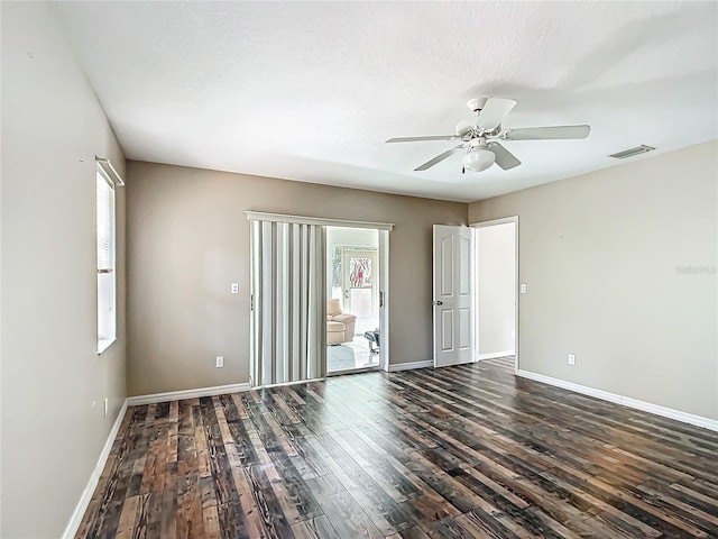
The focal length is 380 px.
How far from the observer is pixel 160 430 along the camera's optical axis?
131 inches

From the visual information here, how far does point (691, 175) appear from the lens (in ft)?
11.6

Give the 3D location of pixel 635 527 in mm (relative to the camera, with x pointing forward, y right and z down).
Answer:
(2053, 1481, 1379)

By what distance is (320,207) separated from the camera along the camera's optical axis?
500cm

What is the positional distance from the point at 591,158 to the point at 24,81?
439cm

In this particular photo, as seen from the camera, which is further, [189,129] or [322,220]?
[322,220]

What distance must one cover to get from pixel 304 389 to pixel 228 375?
0.89m

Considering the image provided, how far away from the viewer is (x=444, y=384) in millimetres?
4801

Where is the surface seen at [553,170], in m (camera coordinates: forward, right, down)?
(4.30, 2.18, -1.11)

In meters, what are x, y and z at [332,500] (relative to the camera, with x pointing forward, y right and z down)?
(2.29, -0.16, 1.38)

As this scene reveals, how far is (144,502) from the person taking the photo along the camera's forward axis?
7.44 feet

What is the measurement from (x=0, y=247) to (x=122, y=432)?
262 cm

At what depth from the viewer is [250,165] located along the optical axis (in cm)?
418

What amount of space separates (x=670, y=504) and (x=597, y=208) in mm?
3063

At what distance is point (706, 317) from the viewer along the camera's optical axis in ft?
11.3

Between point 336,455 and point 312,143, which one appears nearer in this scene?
point 336,455

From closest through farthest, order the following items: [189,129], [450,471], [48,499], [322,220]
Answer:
1. [48,499]
2. [450,471]
3. [189,129]
4. [322,220]

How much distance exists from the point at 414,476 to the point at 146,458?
1.95 metres

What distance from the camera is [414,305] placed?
5707 millimetres

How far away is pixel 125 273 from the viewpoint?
3871 millimetres

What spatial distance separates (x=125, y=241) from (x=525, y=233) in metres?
4.82

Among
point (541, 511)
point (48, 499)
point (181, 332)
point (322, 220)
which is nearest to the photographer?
point (48, 499)
